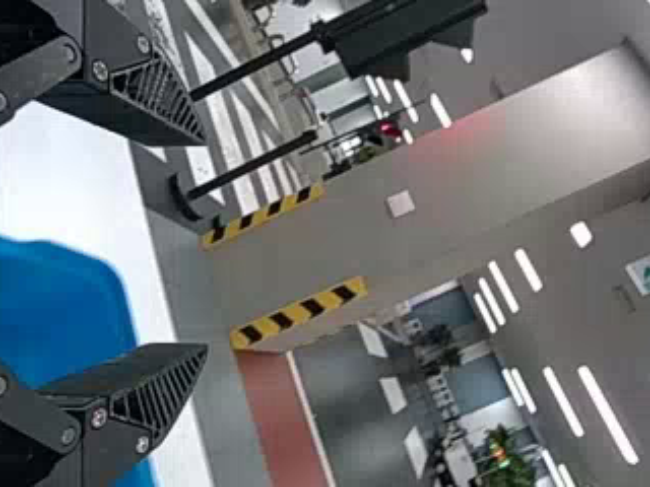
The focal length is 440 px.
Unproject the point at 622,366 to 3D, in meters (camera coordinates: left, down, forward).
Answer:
(-3.166, 1.311, 4.445)

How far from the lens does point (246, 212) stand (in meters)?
3.867

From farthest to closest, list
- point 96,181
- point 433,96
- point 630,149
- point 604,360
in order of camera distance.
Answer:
point 433,96
point 604,360
point 630,149
point 96,181

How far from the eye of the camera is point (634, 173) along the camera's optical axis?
2227mm

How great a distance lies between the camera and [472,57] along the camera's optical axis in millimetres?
4811

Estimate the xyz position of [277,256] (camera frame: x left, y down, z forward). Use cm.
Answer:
(26.8, 7.5, 255.7)

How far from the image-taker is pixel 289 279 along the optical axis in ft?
8.179

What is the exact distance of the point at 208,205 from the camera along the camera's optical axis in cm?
311.4

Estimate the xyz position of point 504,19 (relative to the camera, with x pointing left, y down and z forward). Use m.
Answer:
(-1.541, -1.930, 3.647)

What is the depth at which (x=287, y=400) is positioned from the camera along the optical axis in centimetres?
308.6

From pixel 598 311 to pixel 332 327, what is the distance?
318.8 cm

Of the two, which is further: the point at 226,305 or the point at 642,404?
the point at 642,404

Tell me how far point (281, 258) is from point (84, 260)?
2.192 metres

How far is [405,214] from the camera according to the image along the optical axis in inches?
94.78

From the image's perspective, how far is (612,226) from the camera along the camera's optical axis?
3345 millimetres

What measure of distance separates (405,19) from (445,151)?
761mm

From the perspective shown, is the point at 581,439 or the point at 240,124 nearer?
the point at 240,124

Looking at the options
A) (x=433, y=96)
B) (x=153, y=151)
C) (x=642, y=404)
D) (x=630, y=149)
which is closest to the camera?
(x=630, y=149)

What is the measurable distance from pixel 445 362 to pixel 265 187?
24.781ft

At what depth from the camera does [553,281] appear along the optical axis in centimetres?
540.6

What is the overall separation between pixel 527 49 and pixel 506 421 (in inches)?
373.83

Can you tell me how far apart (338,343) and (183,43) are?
140.80 inches
